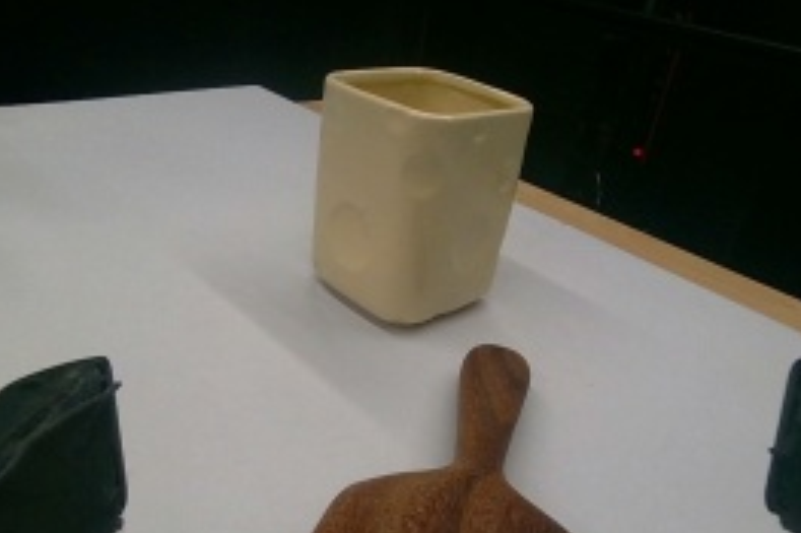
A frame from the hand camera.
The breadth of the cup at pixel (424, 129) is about 95 millimeters.
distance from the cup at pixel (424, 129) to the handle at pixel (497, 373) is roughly 106 millimeters
